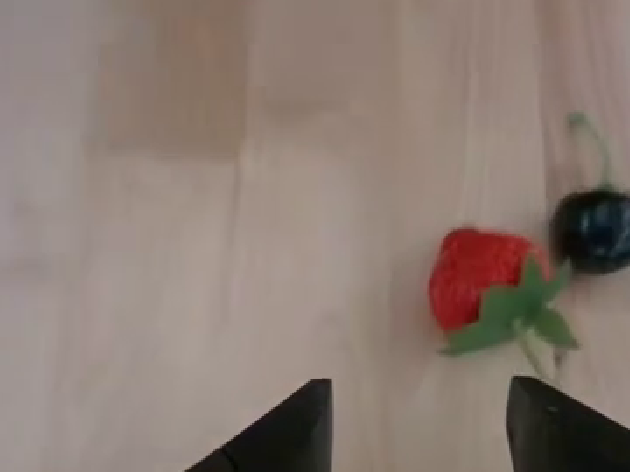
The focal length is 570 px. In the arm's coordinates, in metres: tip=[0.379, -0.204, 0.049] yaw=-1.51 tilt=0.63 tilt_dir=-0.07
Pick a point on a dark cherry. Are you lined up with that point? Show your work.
Dark cherry: pixel (601, 221)
Going straight down, the gripper lands at: (376, 426)
Offset right in the picture ~ 0.060 m
Offset up in the picture ~ 0.053 m
Picture right, in the arm's axes = (cos(yaw), sin(yaw)) = (cos(-1.51), sin(-1.51)) = (0.061, -0.998)
Picture up, in the arm's axes = (-sin(yaw), cos(yaw)) = (0.998, 0.061)
Move = offset right * picture right + offset up * picture up = 0.060 * (0.061, -0.998) + 0.053 * (0.998, 0.061) = (0.057, -0.057) m
New position = tip + move = (0.379, -0.204) + (0.057, -0.057) = (0.436, -0.261) m
Length of the move = sqrt(0.057**2 + (-0.057)**2) = 0.081 m
Lined up (within 0.02 m)? 0.081 >= 0.02, so no
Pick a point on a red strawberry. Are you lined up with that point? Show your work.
Red strawberry: pixel (483, 256)
Going straight down, the gripper lands at: (376, 426)
Offset right in the picture ~ 0.023 m
Offset up in the picture ~ 0.040 m
Picture right, in the arm's axes = (cos(yaw), sin(yaw)) = (cos(-1.51), sin(-1.51)) = (0.061, -0.998)
Picture up, in the arm's axes = (-sin(yaw), cos(yaw)) = (0.998, 0.061)
Move = offset right * picture right + offset up * picture up = 0.023 * (0.061, -0.998) + 0.040 * (0.998, 0.061) = (0.041, -0.021) m
New position = tip + move = (0.379, -0.204) + (0.041, -0.021) = (0.420, -0.225) m
Length of the move = sqrt(0.041**2 + (-0.021)**2) = 0.046 m
Lined up (within 0.02 m)? 0.046 >= 0.02, so no
